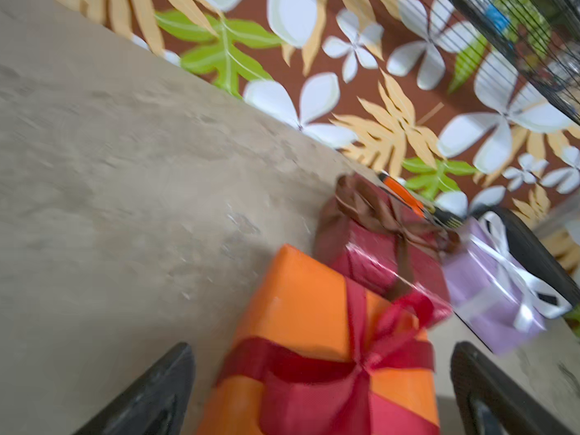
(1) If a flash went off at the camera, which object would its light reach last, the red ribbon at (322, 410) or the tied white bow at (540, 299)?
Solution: The tied white bow
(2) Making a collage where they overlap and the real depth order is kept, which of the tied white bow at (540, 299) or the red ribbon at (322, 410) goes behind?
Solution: The tied white bow
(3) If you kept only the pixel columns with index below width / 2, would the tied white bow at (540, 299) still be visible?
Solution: No
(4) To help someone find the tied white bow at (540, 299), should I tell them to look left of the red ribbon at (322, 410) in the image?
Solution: No
